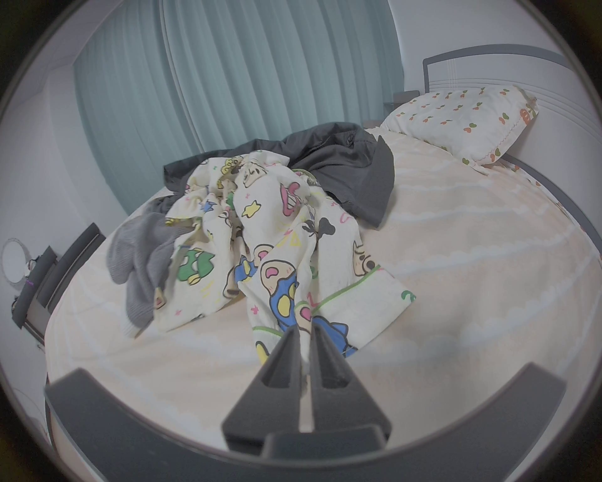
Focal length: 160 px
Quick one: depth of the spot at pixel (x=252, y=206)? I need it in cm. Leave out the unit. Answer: 14.5
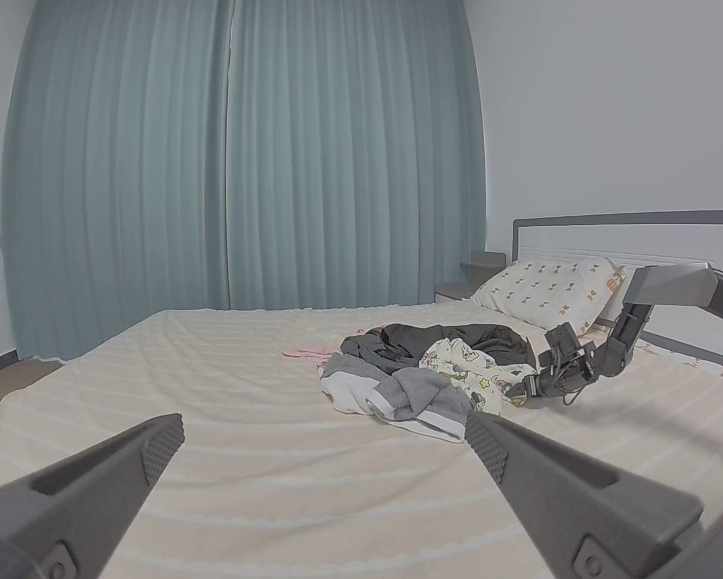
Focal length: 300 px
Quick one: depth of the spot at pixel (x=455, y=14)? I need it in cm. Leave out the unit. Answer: 168.5
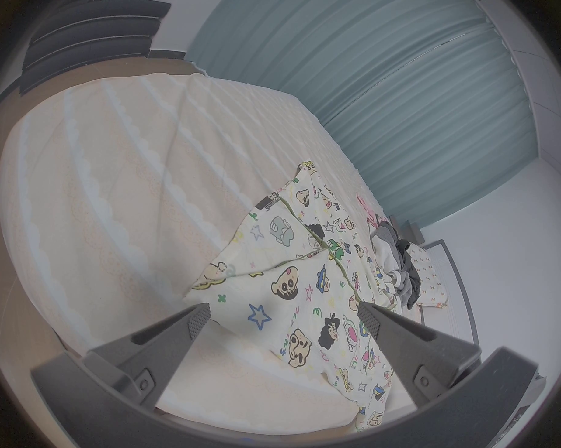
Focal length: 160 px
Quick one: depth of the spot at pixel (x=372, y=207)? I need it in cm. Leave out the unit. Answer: 87.9
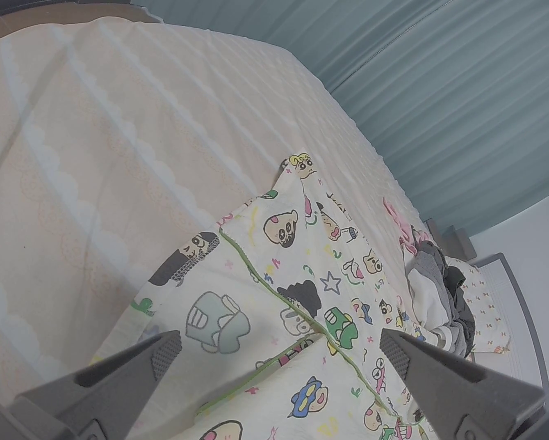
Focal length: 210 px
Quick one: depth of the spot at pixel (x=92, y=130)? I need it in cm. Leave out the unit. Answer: 13.5
